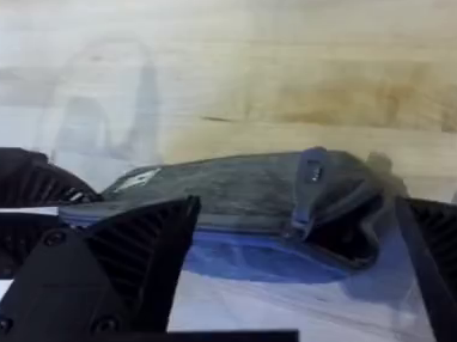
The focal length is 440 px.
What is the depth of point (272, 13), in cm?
35.1
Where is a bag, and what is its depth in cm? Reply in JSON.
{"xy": [294, 203], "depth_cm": 23.7}
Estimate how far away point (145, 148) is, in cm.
40.4
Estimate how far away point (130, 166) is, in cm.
41.1
